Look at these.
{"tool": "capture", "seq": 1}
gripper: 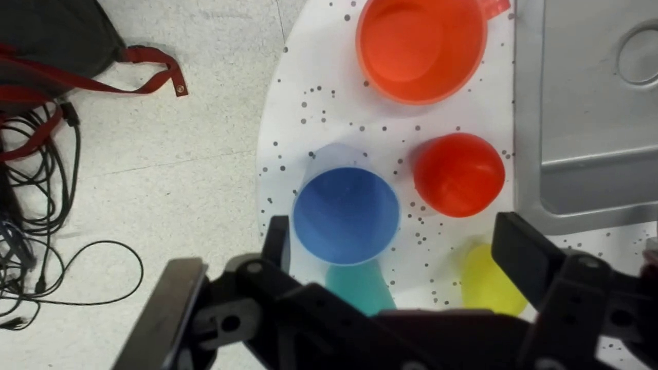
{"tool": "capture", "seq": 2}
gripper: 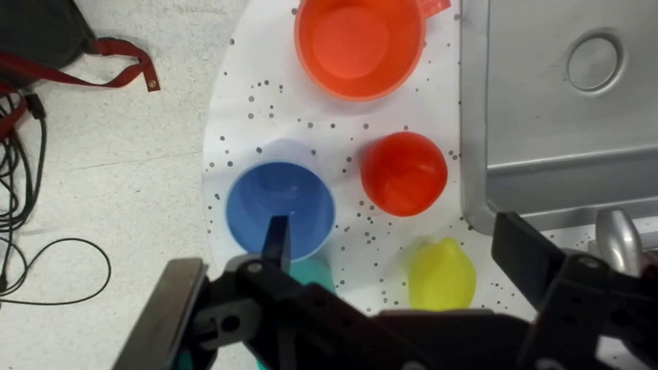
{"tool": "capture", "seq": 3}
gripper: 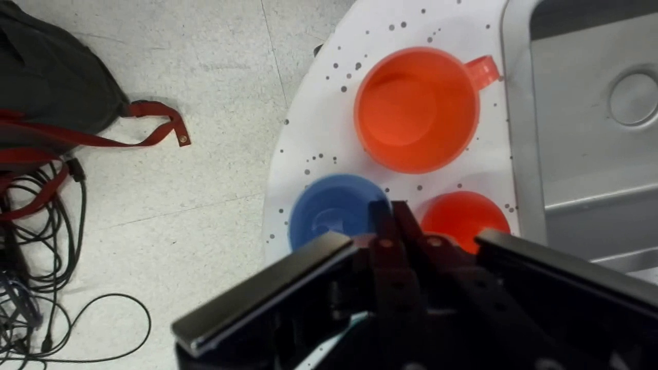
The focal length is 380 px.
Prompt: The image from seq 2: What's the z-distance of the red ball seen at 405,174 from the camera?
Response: 193 millimetres

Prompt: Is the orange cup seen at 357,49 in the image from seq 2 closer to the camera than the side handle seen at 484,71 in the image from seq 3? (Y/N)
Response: N

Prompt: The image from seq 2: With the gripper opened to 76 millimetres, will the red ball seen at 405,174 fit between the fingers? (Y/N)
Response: Y

